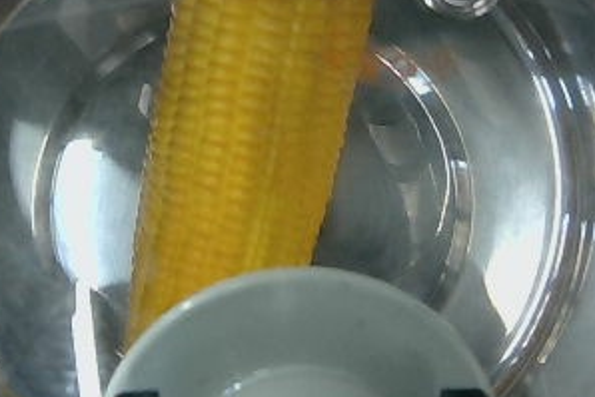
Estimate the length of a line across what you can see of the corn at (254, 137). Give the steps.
Actual size ≈ 4.8 cm
Endpoints: (154, 120), (339, 152)
Apparent size = sqrt((339 - 154)^2 + (152 - 120)^2) = 188 px
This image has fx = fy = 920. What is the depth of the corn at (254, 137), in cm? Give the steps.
Depth = focal length * actual size / apparent size = 920 * 4.8 / 188 = 23.5 cm
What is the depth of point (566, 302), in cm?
27.0
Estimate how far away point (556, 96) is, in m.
0.249
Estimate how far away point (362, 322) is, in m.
0.152
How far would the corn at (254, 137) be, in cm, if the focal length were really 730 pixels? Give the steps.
Depth = focal length * actual size / apparent size = 730 * 4.8 / 188 = 18.6 cm
